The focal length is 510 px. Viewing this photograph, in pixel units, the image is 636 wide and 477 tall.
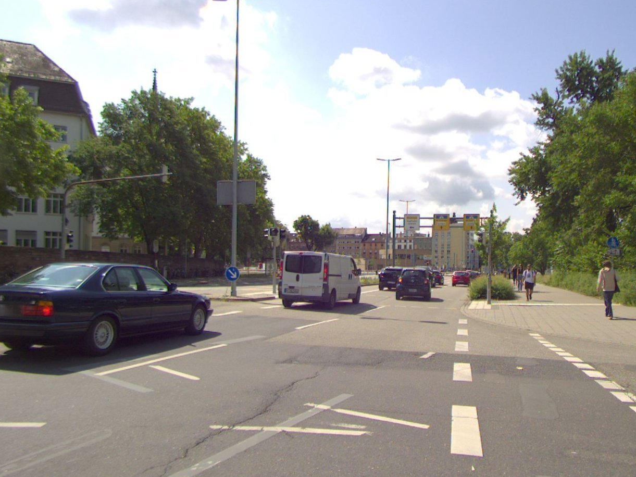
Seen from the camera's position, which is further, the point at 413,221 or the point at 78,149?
the point at 413,221

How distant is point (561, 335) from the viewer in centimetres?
1151

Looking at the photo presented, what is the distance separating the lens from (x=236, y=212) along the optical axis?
2063 inches

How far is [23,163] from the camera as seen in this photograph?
25.4 meters

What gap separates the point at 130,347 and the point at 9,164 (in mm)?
19387

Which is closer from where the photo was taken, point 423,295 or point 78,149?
point 423,295

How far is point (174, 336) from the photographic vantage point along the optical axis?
9.86 m

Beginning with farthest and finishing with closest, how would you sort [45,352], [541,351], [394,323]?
1. [394,323]
2. [541,351]
3. [45,352]

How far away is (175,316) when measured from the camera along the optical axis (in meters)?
10.0

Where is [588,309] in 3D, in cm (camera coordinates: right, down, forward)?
(918, 230, 1679)

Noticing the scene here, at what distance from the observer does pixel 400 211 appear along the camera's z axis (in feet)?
188

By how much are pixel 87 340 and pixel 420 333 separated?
6647 mm

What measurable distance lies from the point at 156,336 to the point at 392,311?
8.77 meters

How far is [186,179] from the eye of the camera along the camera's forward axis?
149 ft

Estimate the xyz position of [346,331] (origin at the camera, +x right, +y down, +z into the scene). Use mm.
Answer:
(651, 1995, 11270)

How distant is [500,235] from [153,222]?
28.3 m

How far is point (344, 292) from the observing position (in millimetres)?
19815

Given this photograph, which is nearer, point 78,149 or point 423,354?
point 423,354

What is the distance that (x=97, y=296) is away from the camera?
26.4ft

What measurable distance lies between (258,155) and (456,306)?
41.0 metres

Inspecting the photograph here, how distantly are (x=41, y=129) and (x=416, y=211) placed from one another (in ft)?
128

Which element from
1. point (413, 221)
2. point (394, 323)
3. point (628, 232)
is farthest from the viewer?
point (413, 221)

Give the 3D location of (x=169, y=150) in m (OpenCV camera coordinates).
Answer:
(-12.87, -7.29, 46.06)
